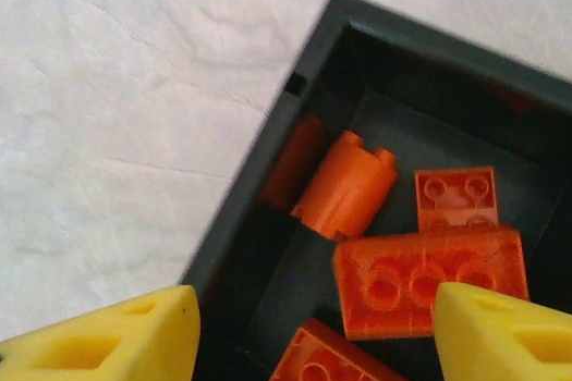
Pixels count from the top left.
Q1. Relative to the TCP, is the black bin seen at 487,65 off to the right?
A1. Yes.

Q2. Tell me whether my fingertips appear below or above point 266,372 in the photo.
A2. Above.

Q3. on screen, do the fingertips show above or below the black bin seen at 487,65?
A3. Below.

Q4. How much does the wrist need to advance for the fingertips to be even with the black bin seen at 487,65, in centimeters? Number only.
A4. 5.6

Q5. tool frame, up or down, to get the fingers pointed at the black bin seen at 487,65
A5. up

